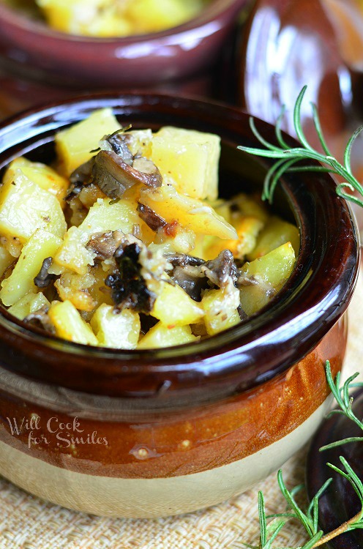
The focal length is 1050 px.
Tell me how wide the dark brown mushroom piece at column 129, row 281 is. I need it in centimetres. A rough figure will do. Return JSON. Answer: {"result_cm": 1}
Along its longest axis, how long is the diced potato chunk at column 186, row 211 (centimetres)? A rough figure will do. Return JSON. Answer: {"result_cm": 3}
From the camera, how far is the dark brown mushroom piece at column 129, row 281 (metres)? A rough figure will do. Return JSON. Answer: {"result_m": 0.29}
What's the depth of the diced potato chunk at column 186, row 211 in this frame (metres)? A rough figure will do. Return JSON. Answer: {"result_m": 0.32}
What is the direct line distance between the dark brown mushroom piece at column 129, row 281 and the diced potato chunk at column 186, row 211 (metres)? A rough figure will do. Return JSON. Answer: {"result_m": 0.03}
